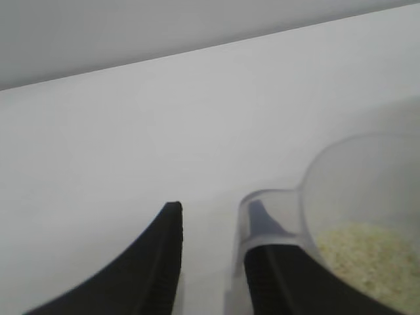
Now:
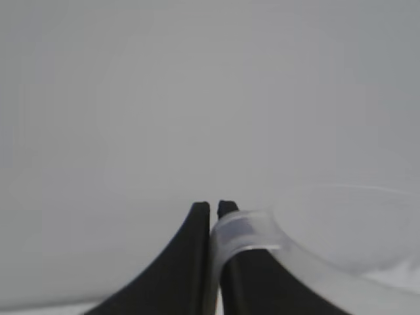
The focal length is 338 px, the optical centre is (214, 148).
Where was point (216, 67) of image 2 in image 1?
out of view
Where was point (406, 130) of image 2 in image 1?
out of view
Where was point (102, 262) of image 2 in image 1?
[35, 32]
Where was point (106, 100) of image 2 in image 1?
out of view
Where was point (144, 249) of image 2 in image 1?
[80, 14]
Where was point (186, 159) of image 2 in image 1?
out of view
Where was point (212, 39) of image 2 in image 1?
out of view
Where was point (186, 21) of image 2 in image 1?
out of view
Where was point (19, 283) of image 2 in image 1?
out of view
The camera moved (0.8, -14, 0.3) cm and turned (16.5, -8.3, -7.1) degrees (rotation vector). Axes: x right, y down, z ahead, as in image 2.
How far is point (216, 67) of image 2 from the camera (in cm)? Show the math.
Same point in image 1: out of view, so can't triangulate
Depth by eye: about 32.3 cm
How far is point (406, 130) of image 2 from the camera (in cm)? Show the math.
Same point in image 1: out of view, so can't triangulate
Depth by eye: about 36.1 cm
